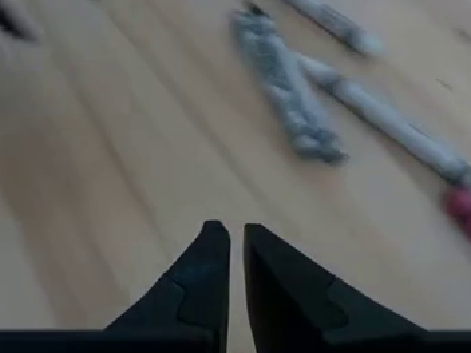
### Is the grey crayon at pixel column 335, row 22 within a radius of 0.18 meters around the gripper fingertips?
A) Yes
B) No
A

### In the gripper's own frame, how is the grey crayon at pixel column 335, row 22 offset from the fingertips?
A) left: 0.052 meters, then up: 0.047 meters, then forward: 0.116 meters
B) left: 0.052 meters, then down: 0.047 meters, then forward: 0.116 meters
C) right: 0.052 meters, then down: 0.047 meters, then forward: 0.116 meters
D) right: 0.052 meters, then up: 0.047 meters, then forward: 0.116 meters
D

